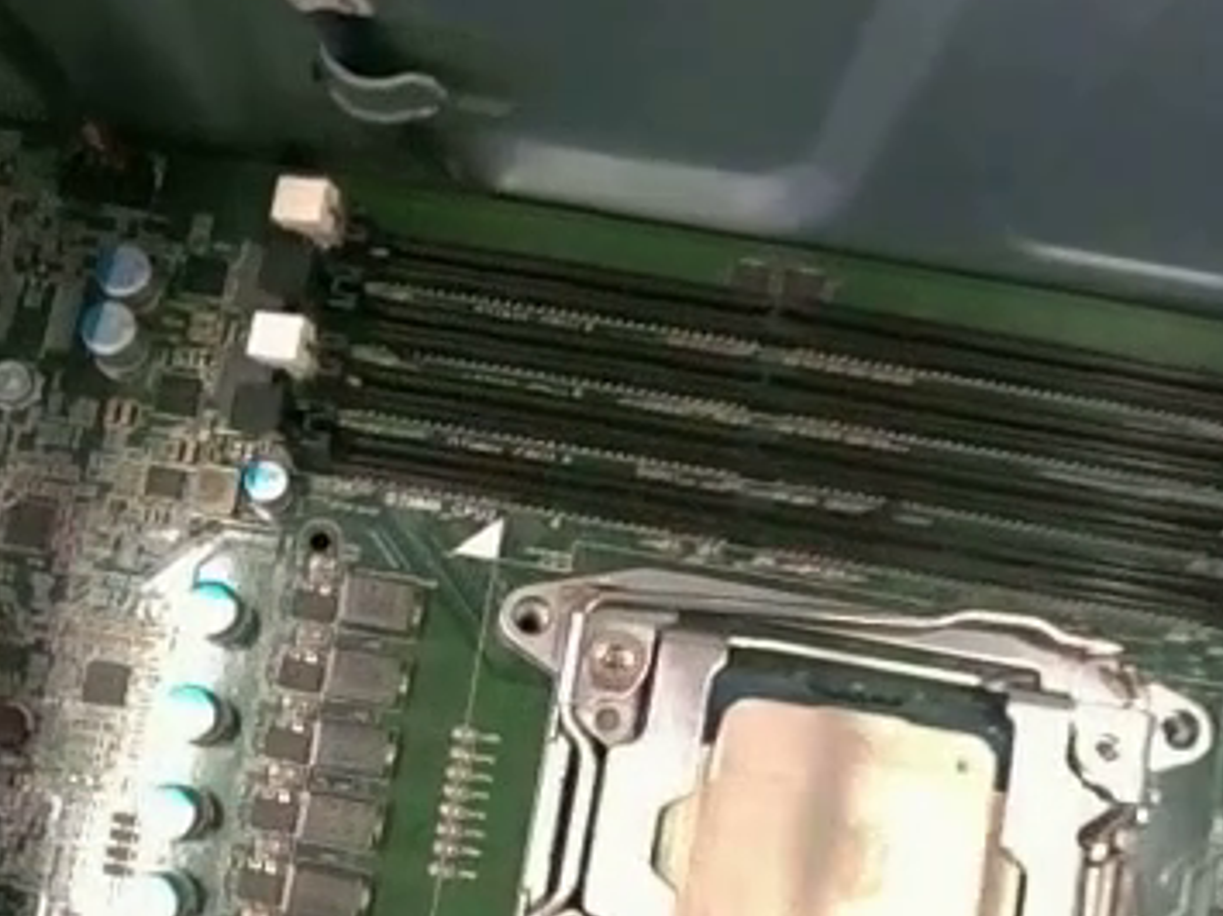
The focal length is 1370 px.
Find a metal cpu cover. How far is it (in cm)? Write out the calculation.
Position in the image: (828, 835)
Edge pixels: (531, 833), (1126, 907)
Size in the image = sqrt((1126 - 531)^2 + (907 - 833)^2) = 600 px
Actual size ≈ 8.2 cm
Depth = focal length * actual size / size in the image = 1370 * 8.2 / 600 = 18.7 cm
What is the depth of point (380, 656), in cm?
19.3
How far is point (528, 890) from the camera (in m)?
0.189
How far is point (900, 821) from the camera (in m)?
0.186
